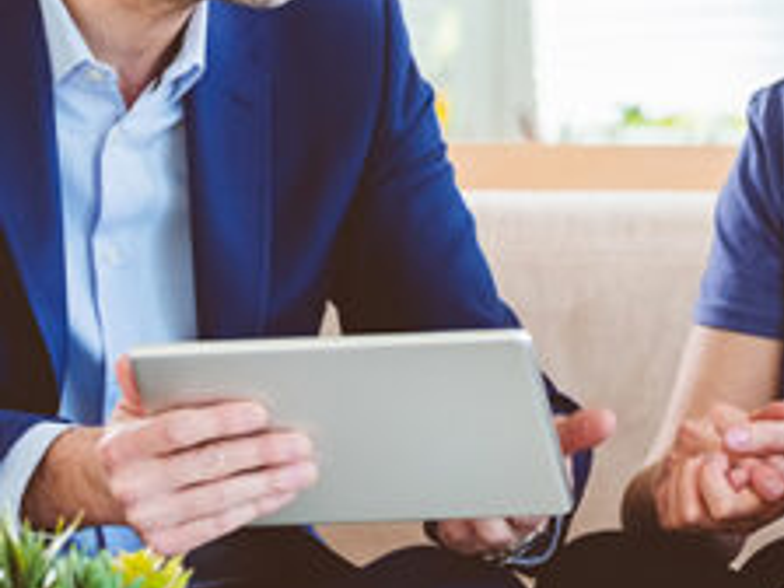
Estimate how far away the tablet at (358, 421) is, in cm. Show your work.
Endpoints: (145, 407), (551, 393)
Real span ≈ 21.5 cm
Span in the image = √((551 - 145)² + (407 - 393)²) = 406 px
Focal length ≈ 3410 px
Depth = focal length · real span / span in the image = 3410 · 21.5 / 406 = 180.6 cm
